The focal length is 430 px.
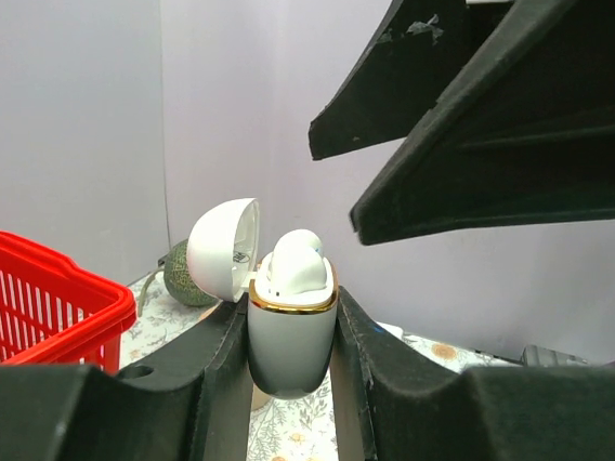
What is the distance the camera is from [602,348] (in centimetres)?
69.5

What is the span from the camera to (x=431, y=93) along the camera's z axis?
7.59 inches

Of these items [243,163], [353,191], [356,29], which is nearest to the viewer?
[356,29]

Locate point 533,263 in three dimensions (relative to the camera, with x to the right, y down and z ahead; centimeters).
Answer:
(36.2, 5.3, 68.5)

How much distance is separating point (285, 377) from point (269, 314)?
1.7 cm

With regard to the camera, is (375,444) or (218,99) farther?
(218,99)

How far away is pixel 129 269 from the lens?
84.4 cm

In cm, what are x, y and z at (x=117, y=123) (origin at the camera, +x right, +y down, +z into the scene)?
(-33.3, -18.7, 73.6)

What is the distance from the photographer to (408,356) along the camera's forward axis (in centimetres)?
8.3

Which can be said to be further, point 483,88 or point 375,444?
point 483,88

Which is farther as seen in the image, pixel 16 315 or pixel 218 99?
pixel 218 99

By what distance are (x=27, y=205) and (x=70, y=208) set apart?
0.08 m

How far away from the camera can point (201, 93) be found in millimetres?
793

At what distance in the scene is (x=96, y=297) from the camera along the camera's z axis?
364 millimetres

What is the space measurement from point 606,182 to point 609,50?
0.107 ft

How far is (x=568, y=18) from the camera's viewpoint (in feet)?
0.31

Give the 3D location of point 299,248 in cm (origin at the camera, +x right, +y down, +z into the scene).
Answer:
(-0.2, 0.5, 12.1)

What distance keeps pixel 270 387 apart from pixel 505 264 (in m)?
0.68

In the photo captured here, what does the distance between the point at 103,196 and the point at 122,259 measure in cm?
14.0

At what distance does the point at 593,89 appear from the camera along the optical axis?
0.10m

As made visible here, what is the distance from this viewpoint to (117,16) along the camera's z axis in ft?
2.25

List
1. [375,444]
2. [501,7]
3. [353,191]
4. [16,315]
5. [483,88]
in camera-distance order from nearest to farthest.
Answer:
1. [375,444]
2. [483,88]
3. [501,7]
4. [16,315]
5. [353,191]

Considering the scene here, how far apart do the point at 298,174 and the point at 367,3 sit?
0.29 metres
